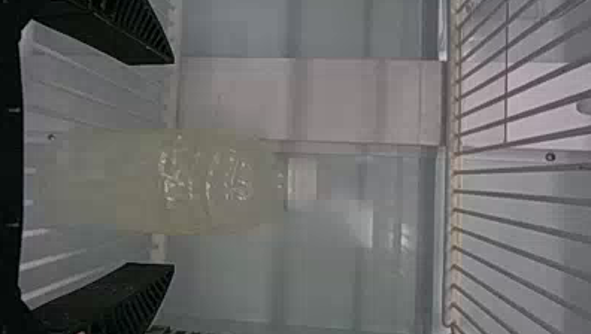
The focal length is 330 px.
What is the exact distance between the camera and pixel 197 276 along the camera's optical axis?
0.334 metres

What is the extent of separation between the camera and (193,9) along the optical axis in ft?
1.131

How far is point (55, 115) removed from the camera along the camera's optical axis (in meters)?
0.188

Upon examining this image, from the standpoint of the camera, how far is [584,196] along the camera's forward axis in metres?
0.315

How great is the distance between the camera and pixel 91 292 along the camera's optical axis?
0.129 meters

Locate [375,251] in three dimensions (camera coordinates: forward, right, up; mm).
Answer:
(323, 79, -84)

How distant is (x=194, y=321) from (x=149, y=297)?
0.678ft

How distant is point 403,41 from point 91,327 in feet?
1.105

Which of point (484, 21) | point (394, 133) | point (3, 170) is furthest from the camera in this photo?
point (394, 133)

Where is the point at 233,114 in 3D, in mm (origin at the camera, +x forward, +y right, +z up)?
(327, -63, 54)

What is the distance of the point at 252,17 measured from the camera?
1.120 feet

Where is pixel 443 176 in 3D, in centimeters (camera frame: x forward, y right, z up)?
(31.8, 14.6, -0.9)

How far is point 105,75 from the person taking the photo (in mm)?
244

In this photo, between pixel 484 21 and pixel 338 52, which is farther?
pixel 338 52

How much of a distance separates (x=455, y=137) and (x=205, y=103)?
0.245 m

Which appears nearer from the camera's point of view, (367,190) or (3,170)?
(3,170)

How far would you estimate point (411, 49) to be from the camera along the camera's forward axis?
1.074 feet

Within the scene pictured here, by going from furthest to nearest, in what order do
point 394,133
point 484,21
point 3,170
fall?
point 394,133, point 484,21, point 3,170

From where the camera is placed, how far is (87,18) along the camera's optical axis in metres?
0.114

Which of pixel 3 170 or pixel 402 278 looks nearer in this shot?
pixel 3 170

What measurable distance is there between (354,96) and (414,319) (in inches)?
8.91

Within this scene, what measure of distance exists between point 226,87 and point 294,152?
9.7cm

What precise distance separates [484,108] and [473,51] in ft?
0.173
